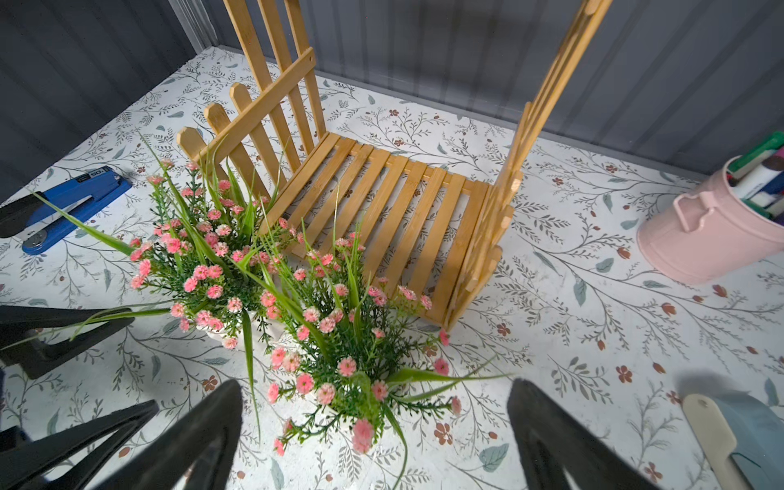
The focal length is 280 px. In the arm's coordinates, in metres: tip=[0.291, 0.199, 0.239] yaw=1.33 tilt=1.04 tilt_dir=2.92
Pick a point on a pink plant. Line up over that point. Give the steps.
Pink plant: at (325, 393)
Spot straight below the gripper: (386, 411)
Error right in the image ≈ -0.035 m
Error up in the image ≈ 0.009 m
Image right, in the arm's axes = (cos(yaw), sin(yaw)) = (cos(1.33), sin(1.33)) = (0.238, 0.971)
Image up, in the arm's axes = (-sin(yaw), cos(yaw)) = (-0.971, 0.238)
Move = error right × image right + error up × image up = -0.035 × (0.238, 0.971) + 0.009 × (-0.971, 0.238) = (-0.017, -0.032) m
Goal = tip + move = (0.291, 0.199) + (-0.017, -0.032) = (0.274, 0.167) m
Length of the move = √((-0.017)² + (-0.032)²) = 0.036 m
Lined up to begin with (within 0.02 m)? 0.036 ≥ 0.02, so no
